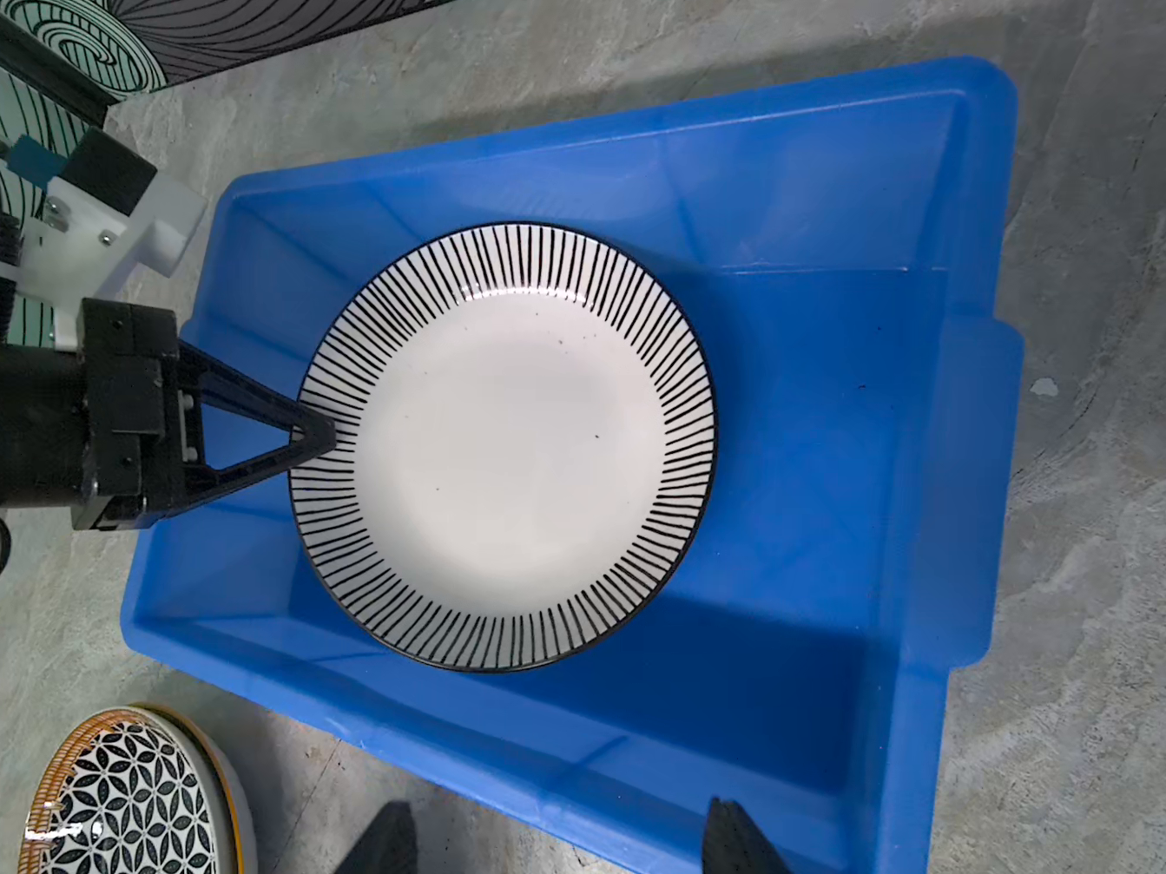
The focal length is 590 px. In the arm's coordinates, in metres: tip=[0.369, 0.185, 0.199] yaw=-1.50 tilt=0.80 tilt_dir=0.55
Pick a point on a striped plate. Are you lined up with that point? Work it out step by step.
Striped plate: at (500, 509)
Going straight down, the gripper lands at: (729, 709)
Error right in the picture ≈ -0.105 m
Error up in the picture ≈ 0.090 m
Picture right, in the arm's axes = (cos(yaw), sin(yaw)) = (cos(-1.50), sin(-1.50)) = (0.071, -0.997)
Picture up, in the arm's axes = (-sin(yaw), cos(yaw)) = (0.997, 0.071)
Move = error right × picture right + error up × picture up = -0.105 × (0.071, -0.997) + 0.090 × (0.997, 0.071) = (0.082, 0.111) m
Target = tip + move = (0.369, 0.185) + (0.082, 0.111) = (0.451, 0.296) m
Distance to move = √(0.082² + 0.111²) = 0.138 m
Lined up (within 0.02 m)? 0.138 ≥ 0.02, so no
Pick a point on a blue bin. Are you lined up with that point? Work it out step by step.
Blue bin: at (813, 206)
Going straight down, the gripper lands at: (729, 709)
Error right in the picture ≈ 0.054 m
Error up in the picture ≈ 0.190 m
Picture right, in the arm's axes = (cos(yaw), sin(yaw)) = (cos(-1.50), sin(-1.50)) = (0.071, -0.997)
Picture up, in the arm's axes = (-sin(yaw), cos(yaw)) = (0.997, 0.071)
Move = error right × picture right + error up × picture up = 0.054 × (0.071, -0.997) + 0.190 × (0.997, 0.071) = (0.193, -0.040) m
Target = tip + move = (0.369, 0.185) + (0.193, -0.040) = (0.562, 0.145) m
Distance to move = √(0.193² + (-0.040)²) = 0.197 m
Lined up (within 0.02 m)? 0.197 ≥ 0.02, so no
